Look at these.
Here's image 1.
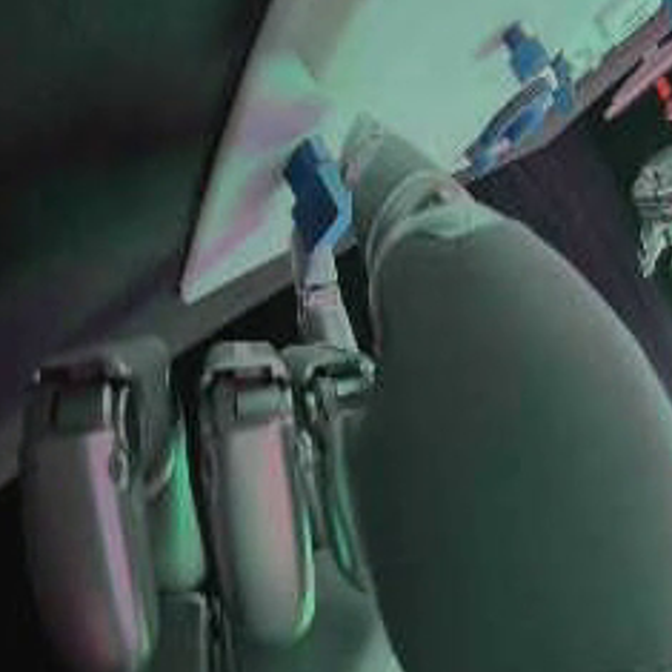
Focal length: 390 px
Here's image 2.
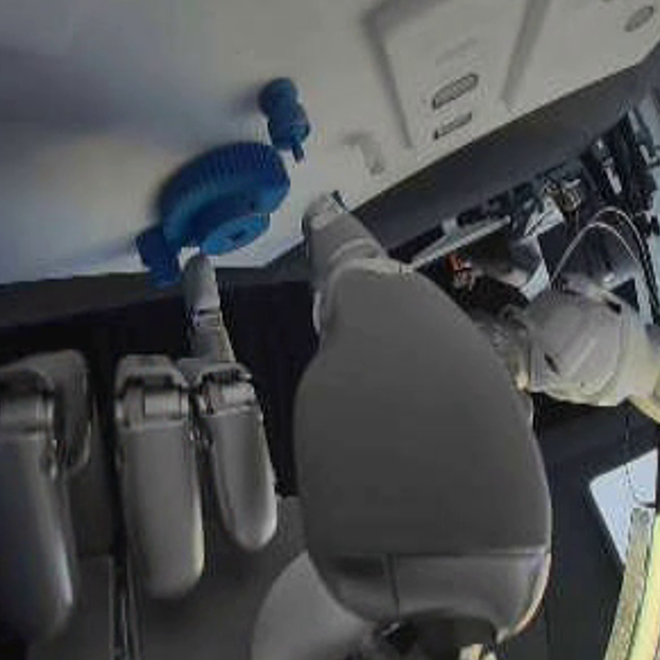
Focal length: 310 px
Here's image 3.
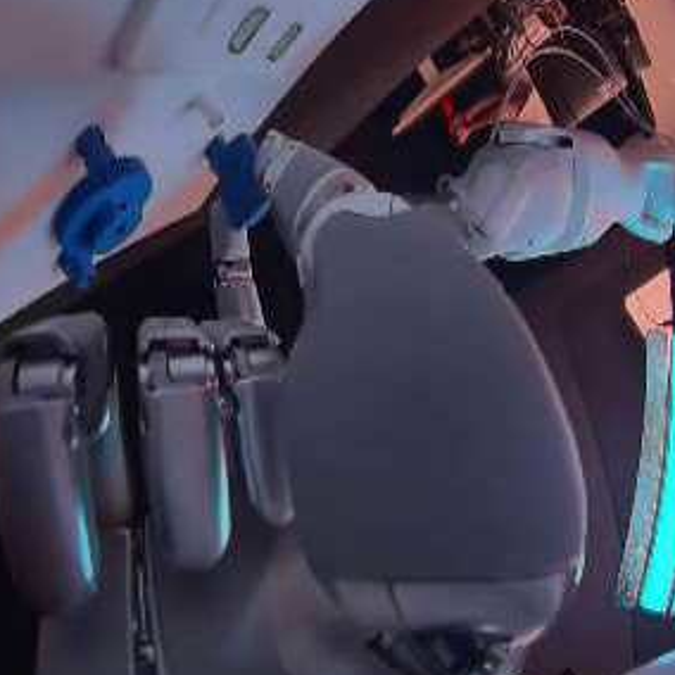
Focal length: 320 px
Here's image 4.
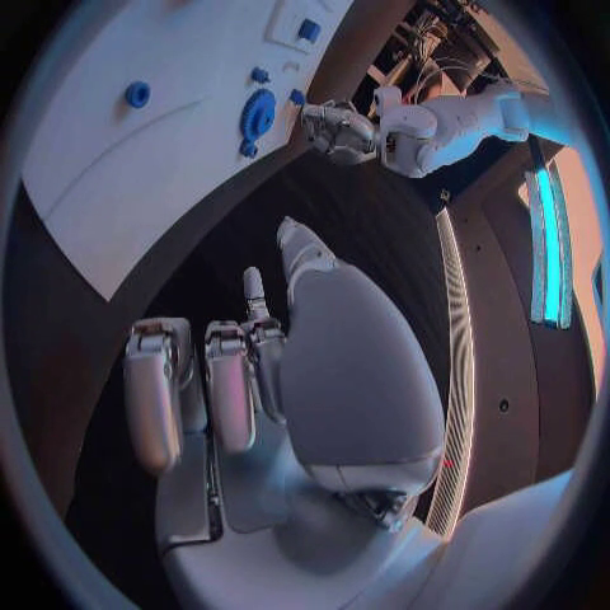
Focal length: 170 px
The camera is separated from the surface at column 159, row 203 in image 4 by 13.2 cm.
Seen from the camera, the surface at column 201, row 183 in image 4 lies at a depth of 17.8 cm.
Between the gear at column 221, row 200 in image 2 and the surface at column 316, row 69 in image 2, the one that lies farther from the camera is the gear at column 221, row 200 in image 2.
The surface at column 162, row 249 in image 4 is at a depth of 18.2 cm.
